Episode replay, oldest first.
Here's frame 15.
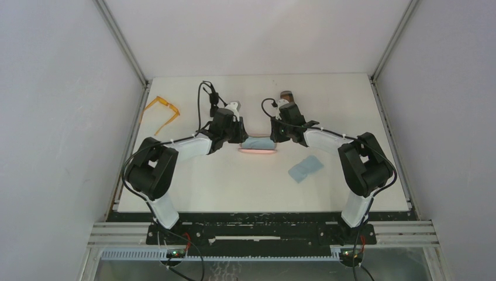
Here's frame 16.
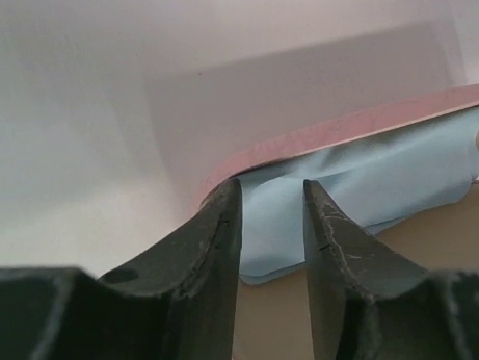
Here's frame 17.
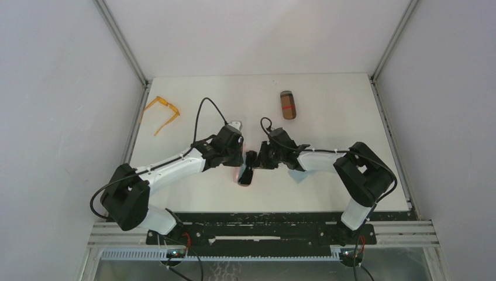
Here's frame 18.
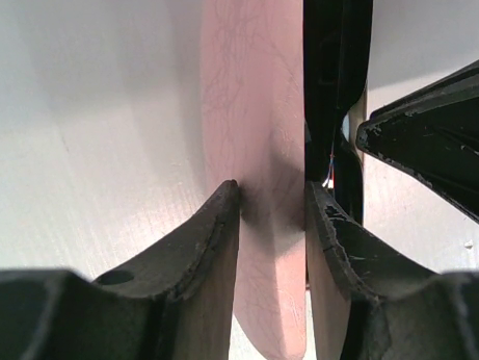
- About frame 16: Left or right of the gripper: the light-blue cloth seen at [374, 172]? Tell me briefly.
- From what I can see, right.
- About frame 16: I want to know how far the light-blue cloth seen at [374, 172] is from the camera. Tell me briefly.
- It's about 187 mm away.
